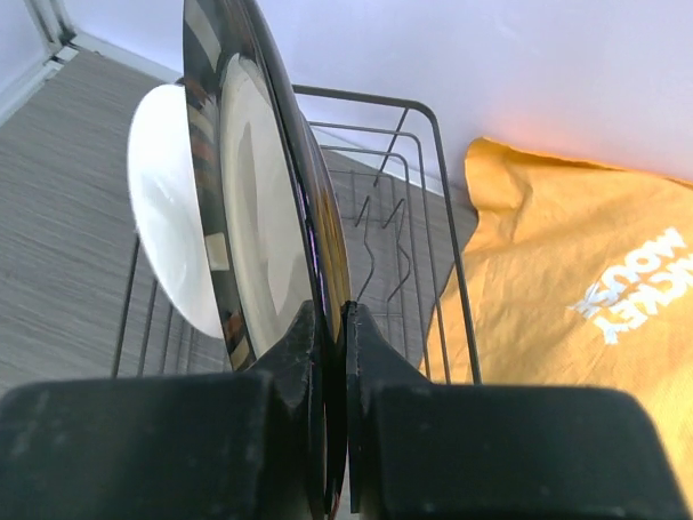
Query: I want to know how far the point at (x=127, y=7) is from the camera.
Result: approximately 0.518 m
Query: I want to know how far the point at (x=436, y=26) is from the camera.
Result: approximately 0.416 m
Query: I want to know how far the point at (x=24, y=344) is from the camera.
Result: approximately 0.380 m
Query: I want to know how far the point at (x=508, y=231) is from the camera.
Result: approximately 0.501 m
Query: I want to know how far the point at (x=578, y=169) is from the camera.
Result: approximately 0.466 m
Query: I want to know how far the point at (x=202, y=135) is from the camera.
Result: approximately 0.229 m
